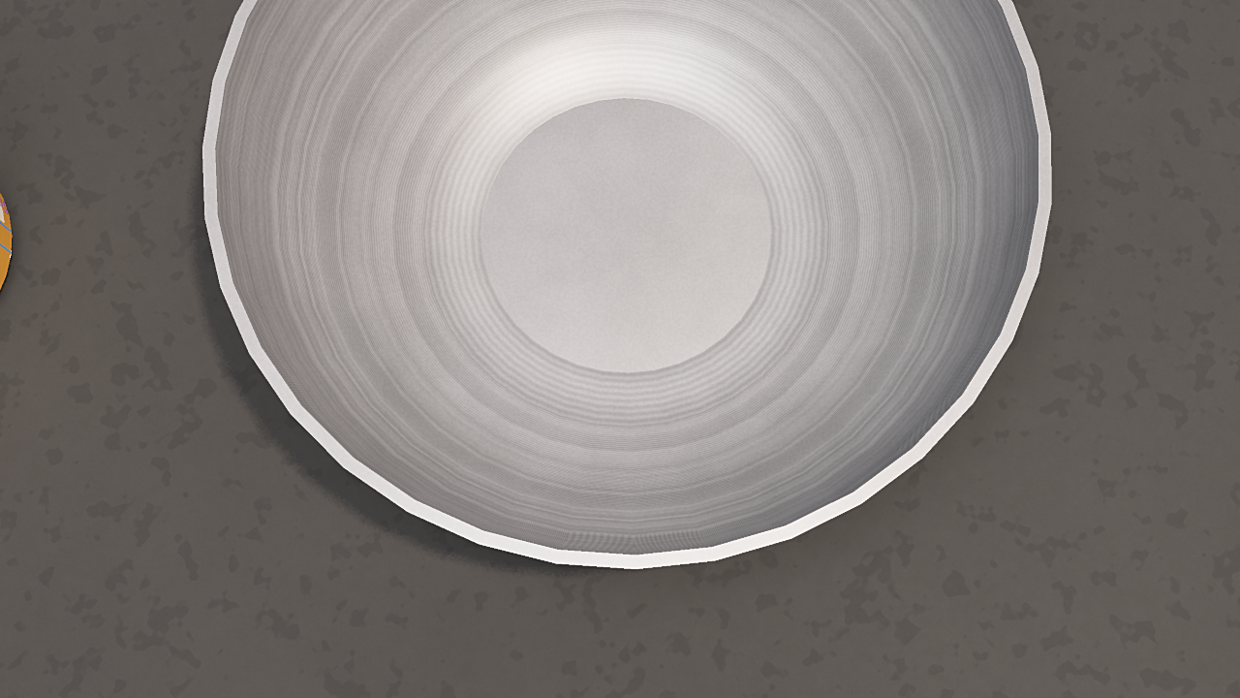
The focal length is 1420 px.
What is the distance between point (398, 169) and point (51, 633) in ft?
0.499

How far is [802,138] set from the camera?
39.6cm

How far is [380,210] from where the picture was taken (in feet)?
1.257

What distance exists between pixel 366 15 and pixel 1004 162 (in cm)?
16.9

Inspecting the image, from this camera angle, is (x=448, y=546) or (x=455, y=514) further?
(x=448, y=546)

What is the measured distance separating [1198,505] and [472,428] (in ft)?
0.635

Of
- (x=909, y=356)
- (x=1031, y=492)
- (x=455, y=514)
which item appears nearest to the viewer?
(x=455, y=514)

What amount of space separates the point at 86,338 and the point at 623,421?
0.490 ft

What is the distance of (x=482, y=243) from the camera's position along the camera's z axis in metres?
0.393

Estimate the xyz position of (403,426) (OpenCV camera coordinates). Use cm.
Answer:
(-5.4, 1.9, 35.2)

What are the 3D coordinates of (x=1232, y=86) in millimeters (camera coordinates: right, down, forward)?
(176, -75, 408)

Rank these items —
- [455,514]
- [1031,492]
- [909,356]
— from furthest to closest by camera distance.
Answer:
[1031,492], [909,356], [455,514]

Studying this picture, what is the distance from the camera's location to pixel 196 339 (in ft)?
1.280

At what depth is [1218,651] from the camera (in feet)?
1.211

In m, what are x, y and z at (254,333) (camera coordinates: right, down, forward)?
(-0.082, -0.004, 0.320)

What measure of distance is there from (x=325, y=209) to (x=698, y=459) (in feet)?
0.383

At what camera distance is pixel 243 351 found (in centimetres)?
38.9

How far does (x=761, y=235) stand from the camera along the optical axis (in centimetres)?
39.3

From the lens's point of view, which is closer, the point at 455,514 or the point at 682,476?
the point at 455,514

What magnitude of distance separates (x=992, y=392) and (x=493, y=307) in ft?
0.451

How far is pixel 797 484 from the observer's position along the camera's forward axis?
0.342 meters

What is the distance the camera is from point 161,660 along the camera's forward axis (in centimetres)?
36.9

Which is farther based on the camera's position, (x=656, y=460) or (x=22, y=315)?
(x=22, y=315)
